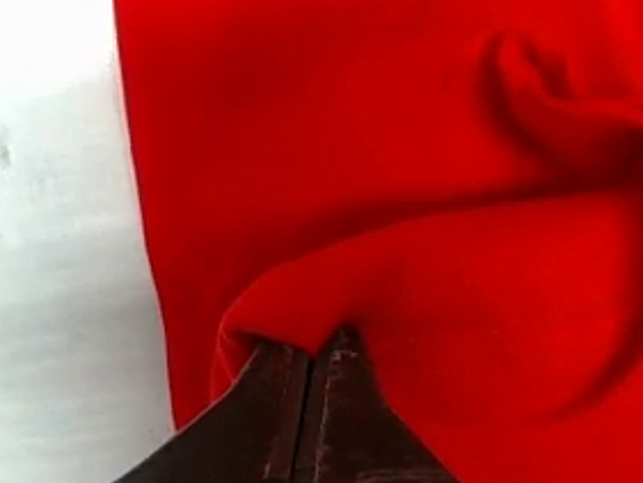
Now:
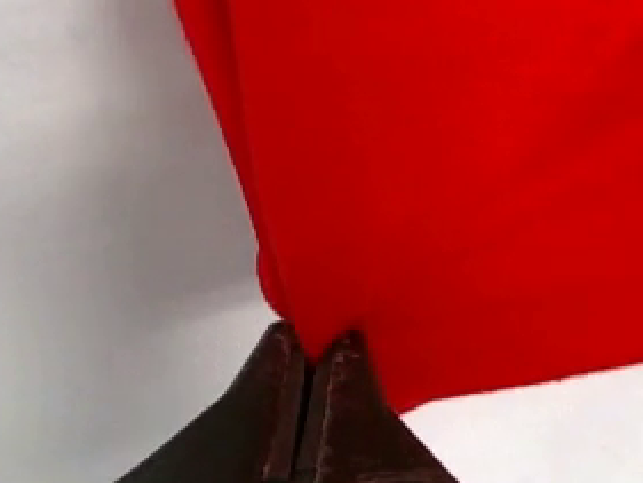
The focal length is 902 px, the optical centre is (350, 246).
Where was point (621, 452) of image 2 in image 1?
out of view
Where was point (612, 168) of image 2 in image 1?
out of view
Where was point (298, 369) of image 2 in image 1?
on the gripper
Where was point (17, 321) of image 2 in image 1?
out of view
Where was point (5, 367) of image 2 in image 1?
out of view
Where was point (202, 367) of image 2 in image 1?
out of view
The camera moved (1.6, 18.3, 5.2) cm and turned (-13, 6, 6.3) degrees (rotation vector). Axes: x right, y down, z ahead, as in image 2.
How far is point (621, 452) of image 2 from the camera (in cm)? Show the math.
In image 1: out of view, so can't triangulate
Depth by eye ≈ 32.5 cm
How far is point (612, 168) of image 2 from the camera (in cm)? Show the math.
In image 1: out of view, so can't triangulate
Depth by eye ≈ 23.0 cm
